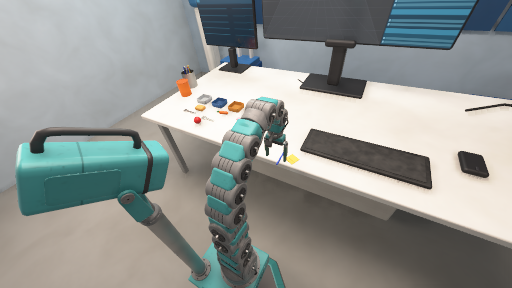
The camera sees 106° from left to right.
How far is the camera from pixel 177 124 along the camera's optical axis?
4.404 ft

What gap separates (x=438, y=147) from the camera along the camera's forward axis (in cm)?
99.7

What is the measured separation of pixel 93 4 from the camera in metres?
2.20

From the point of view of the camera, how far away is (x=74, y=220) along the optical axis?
167.5 centimetres

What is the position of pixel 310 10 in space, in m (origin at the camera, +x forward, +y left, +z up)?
(1.278, -0.358, 0.877)

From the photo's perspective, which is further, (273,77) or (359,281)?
(273,77)

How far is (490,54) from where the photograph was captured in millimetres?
1867

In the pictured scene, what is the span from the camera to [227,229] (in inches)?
22.77

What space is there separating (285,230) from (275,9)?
63.24 inches

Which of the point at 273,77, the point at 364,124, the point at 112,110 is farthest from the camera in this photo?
the point at 112,110

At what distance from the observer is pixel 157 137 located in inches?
95.73

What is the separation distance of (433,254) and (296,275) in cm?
90.9

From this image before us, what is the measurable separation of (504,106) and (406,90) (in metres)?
0.51

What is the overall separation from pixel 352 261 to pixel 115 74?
328.7cm

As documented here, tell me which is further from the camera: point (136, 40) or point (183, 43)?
point (183, 43)

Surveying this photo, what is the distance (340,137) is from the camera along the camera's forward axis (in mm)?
1074

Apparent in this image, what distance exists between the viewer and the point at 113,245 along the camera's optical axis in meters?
1.49

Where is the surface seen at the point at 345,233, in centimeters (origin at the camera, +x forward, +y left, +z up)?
(141.3, -65.0, -65.0)

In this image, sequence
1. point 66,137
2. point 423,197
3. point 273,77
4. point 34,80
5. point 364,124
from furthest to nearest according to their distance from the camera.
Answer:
point 66,137
point 34,80
point 273,77
point 364,124
point 423,197

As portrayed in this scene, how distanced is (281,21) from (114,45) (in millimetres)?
2290

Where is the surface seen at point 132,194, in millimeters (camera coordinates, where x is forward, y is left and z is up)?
(406, 258, -105)

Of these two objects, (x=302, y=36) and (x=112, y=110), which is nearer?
(x=302, y=36)

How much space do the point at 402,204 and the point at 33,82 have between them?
3193 mm
